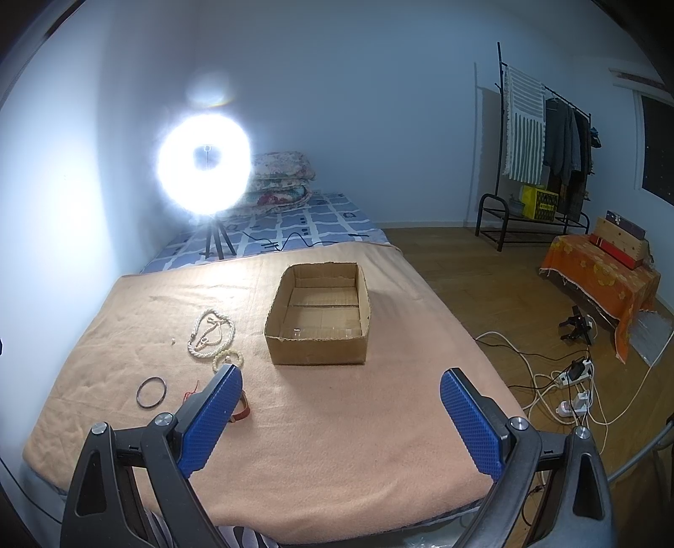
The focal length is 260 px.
Which has more distance from the camera: the point at x=352, y=299 or the cardboard box at x=320, y=352?
1: the point at x=352, y=299
2: the cardboard box at x=320, y=352

1: the point at x=352, y=299

At what distance from the camera does the point at x=549, y=367 appear?
1: 28 inches
2: 20 inches

1: 28 inches

Which has the larger depth value, the point at x=296, y=302 or the point at x=247, y=429?
1: the point at x=247, y=429
2: the point at x=296, y=302

2: the point at x=296, y=302

What is the distance between the camera and the point at x=509, y=304?
1: 28 inches
2: 43 inches

2: 43 inches

